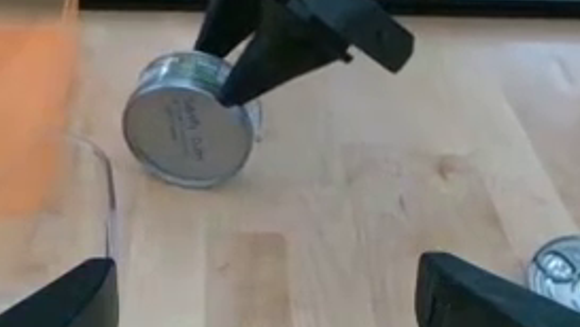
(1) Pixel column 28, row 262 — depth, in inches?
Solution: 15.5 inches.
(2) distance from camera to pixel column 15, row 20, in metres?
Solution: 0.592 metres.
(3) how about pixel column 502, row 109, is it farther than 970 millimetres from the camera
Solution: No.
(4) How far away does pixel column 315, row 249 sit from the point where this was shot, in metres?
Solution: 0.425 metres.
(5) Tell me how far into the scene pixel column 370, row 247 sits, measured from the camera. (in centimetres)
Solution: 43.0 centimetres.
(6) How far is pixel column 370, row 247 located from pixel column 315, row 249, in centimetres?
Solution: 3.4 centimetres.
